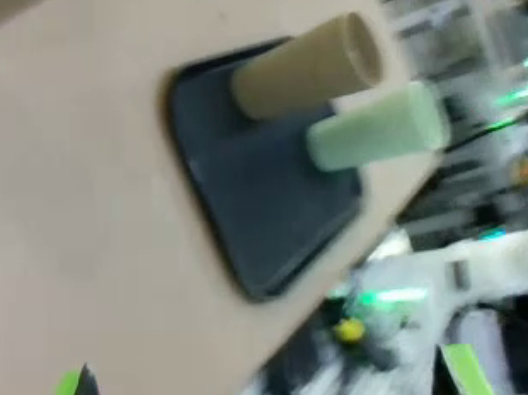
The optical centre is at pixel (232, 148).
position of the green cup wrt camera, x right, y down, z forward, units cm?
(20.4, -3.1, 70.6)
